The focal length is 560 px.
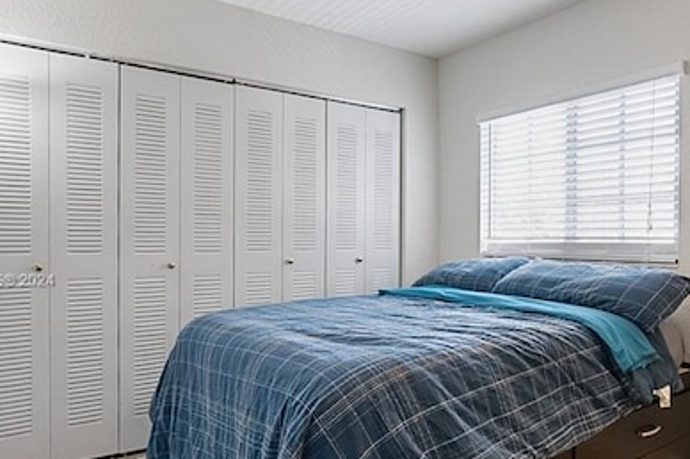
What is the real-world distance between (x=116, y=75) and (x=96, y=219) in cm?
76

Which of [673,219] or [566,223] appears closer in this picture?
[673,219]

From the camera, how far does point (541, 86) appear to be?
133 inches

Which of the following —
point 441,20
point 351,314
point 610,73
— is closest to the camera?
point 351,314

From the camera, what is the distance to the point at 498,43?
3.71 m

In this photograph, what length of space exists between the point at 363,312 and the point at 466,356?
2.91ft

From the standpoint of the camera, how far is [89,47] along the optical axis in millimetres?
3026

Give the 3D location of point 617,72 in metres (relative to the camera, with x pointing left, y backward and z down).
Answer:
(-1.46, -2.93, -0.83)

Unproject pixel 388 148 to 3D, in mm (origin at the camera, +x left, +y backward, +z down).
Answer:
(-323, -4035, -570)

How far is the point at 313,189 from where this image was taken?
3675mm

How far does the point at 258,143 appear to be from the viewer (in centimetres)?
348

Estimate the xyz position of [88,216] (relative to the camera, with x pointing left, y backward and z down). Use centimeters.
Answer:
(130, -298, -6)

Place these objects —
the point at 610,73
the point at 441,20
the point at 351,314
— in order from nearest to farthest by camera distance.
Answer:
the point at 351,314 < the point at 610,73 < the point at 441,20

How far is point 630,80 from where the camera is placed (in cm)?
285

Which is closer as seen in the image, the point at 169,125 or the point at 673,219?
the point at 673,219

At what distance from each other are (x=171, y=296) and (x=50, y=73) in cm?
124

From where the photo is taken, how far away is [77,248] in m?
2.94

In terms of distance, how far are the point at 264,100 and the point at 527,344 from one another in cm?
231

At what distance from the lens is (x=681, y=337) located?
99.4 inches

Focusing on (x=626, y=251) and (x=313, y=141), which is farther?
(x=313, y=141)

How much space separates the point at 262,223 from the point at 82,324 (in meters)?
1.12

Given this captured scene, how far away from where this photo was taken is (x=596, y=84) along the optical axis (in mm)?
3020

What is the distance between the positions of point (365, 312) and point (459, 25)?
2074mm
